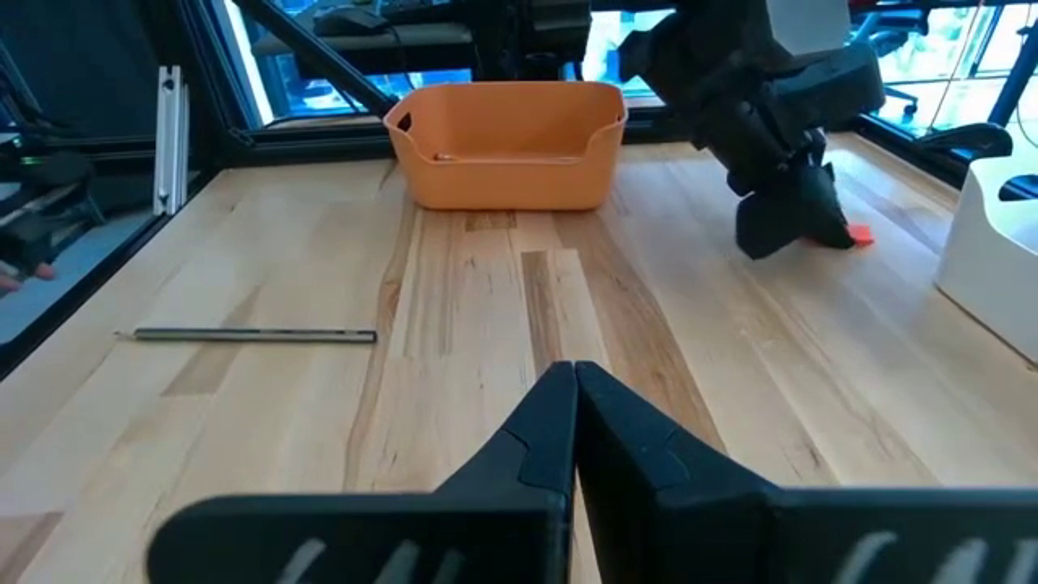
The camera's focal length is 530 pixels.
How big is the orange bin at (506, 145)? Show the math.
Actual size ≈ 18.4 cm
Edges: (393, 145), (618, 145)
Apparent size = 618 − 393 = 225 px
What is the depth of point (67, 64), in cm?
211.6
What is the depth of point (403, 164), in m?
0.440
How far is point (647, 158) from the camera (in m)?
0.567
